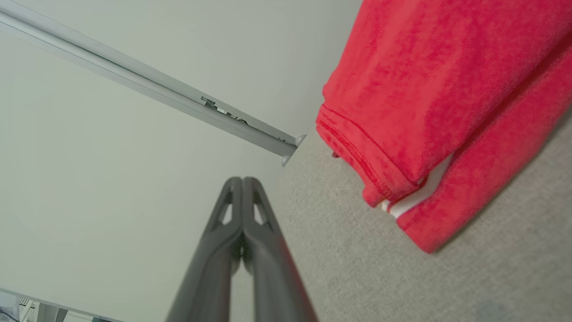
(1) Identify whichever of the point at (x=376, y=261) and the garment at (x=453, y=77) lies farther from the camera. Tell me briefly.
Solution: The point at (x=376, y=261) is the more distant one.
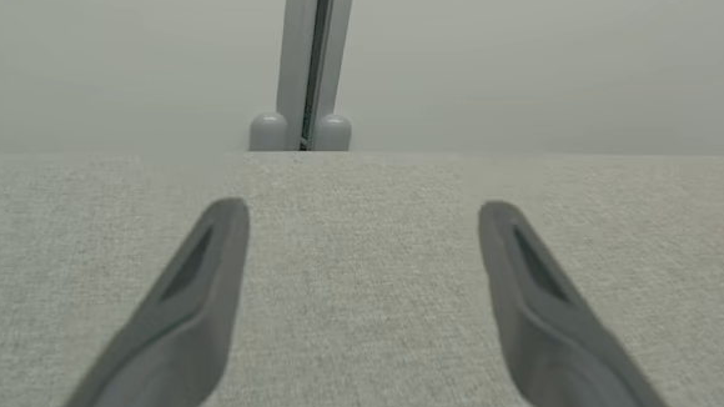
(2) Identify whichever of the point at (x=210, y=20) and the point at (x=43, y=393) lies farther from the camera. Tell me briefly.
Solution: The point at (x=210, y=20) is the more distant one.
